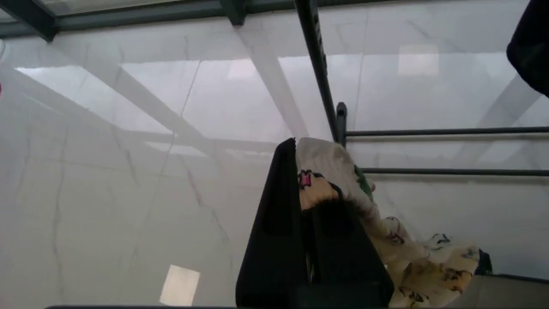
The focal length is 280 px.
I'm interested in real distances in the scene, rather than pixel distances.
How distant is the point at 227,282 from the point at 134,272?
39.8 cm

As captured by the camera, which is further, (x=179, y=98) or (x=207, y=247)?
(x=179, y=98)

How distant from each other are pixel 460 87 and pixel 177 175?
1.123 m

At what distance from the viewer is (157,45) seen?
1516mm

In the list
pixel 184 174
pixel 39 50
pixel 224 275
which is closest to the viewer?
pixel 224 275

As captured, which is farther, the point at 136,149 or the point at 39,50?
the point at 39,50

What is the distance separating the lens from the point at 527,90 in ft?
2.958

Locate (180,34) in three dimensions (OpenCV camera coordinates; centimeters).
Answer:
(-47.2, -64.6, 148.9)

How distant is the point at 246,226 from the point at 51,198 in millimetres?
1032

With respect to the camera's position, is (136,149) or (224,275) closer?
(224,275)

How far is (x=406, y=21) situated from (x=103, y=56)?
5.242 ft

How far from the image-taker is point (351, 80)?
3.621 feet

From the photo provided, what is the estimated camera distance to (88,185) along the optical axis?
131.0cm

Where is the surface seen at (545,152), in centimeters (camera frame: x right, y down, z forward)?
(82.4, -1.2, 82.7)

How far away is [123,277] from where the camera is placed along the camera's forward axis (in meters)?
1.093

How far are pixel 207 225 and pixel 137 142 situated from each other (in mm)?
563

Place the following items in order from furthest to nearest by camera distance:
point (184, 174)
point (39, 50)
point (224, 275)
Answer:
point (39, 50), point (184, 174), point (224, 275)

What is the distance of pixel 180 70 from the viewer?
1395 mm

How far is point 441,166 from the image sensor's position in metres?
0.898

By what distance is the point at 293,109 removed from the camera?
1.131 metres

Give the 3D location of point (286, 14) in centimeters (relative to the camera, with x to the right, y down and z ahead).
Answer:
(8.0, -67.3, 132.3)

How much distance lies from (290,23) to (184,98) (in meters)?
0.603

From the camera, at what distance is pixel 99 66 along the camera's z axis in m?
1.601
